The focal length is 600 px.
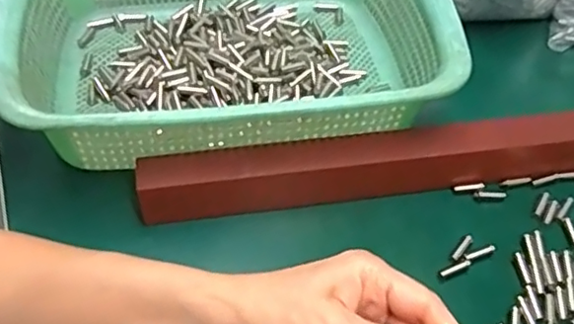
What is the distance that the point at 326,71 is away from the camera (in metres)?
0.47

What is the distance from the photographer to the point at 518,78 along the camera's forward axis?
549 millimetres

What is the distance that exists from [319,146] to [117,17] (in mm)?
227

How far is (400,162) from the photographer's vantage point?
1.272 feet

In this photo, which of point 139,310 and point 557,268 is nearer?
point 139,310

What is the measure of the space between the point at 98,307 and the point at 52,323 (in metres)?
0.03

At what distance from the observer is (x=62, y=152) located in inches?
14.84

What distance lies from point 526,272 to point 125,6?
369mm

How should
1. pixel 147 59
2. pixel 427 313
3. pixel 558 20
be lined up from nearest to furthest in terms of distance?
1. pixel 427 313
2. pixel 147 59
3. pixel 558 20

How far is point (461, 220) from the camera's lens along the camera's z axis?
39.5 centimetres

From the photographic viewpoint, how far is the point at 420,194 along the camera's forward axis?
0.41 meters

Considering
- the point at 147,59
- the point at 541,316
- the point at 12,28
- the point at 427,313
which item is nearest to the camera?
the point at 427,313

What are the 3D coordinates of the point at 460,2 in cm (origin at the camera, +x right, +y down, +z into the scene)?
(14.5, -13.4, 51.0)

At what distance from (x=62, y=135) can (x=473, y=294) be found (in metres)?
0.26

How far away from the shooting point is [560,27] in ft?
1.73

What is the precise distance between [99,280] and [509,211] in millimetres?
265

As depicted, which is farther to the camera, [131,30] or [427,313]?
[131,30]

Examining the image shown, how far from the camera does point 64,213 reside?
40.5 cm

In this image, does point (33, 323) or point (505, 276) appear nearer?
point (33, 323)

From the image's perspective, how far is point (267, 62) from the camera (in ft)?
1.49

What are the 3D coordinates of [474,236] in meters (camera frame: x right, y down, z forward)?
(0.119, 0.047, 0.386)

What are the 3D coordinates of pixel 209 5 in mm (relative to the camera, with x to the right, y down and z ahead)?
(-66, -133, 515)

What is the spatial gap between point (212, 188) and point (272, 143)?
0.05 m
